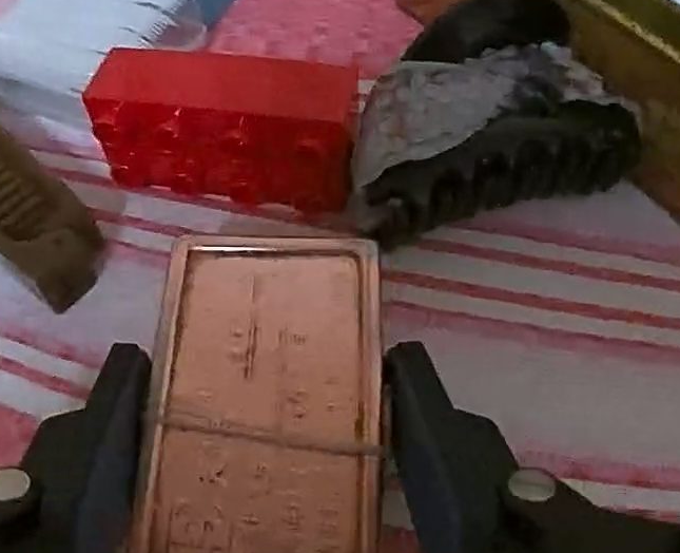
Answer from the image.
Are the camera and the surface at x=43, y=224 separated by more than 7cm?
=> Yes.
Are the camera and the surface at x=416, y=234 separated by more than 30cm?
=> No.
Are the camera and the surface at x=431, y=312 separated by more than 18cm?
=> No.
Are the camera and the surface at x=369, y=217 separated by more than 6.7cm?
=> Yes.
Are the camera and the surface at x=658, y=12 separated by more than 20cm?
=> No.
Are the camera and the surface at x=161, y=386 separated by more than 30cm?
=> No.
